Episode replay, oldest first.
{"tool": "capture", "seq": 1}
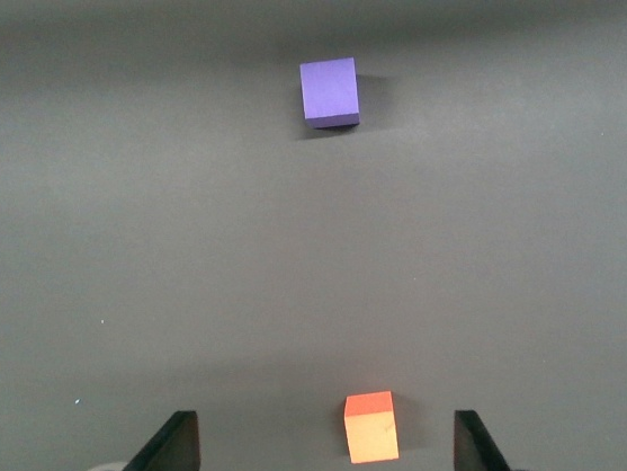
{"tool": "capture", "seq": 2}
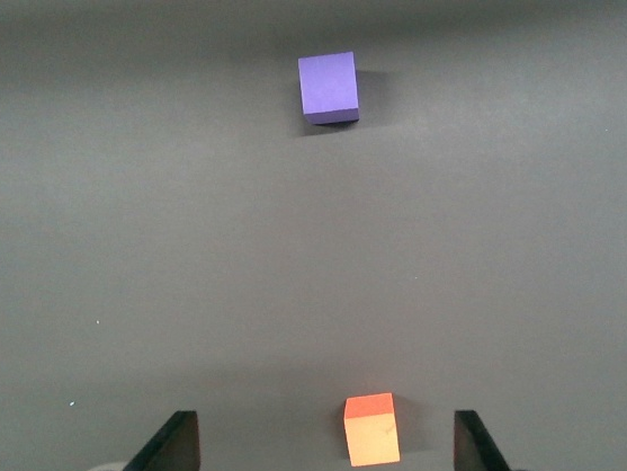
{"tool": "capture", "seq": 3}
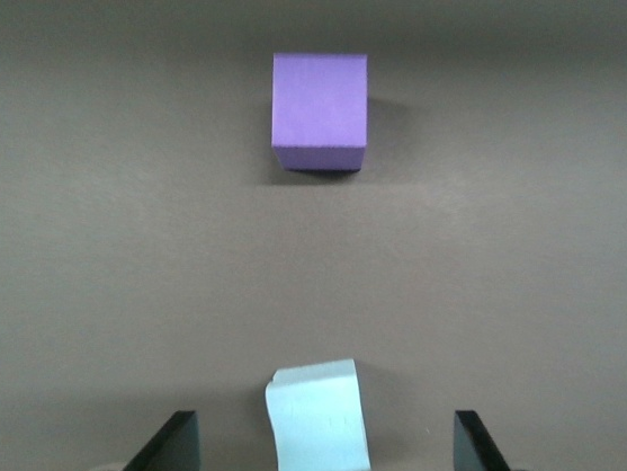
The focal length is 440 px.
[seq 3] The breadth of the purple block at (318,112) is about 6.2 cm.
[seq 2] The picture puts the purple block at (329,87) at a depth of 47.7 cm.
